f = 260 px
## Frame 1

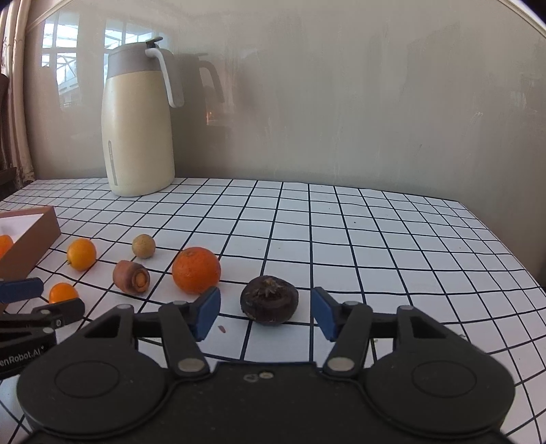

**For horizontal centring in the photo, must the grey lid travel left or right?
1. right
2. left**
1

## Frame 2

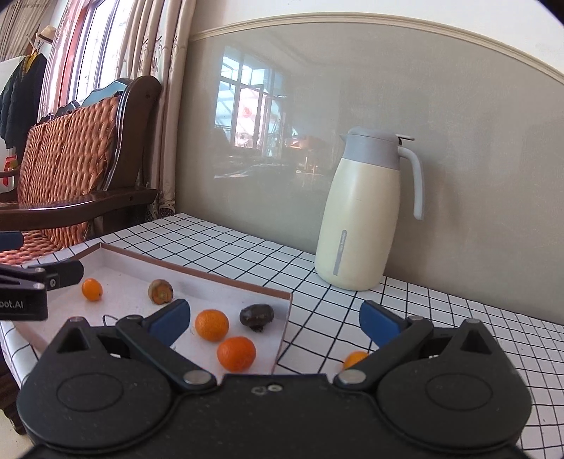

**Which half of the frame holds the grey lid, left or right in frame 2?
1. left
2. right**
2

